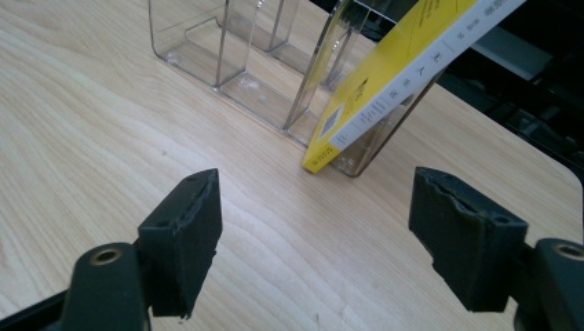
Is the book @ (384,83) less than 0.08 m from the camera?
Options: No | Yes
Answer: No
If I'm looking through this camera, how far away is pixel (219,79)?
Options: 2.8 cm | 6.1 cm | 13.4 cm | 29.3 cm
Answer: 29.3 cm
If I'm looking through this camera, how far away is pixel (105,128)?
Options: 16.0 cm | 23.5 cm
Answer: 23.5 cm
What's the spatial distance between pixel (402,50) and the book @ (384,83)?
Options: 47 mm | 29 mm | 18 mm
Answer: 29 mm
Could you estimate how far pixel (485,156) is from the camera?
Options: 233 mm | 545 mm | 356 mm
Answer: 356 mm
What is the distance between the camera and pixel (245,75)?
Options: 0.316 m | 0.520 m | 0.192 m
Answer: 0.316 m
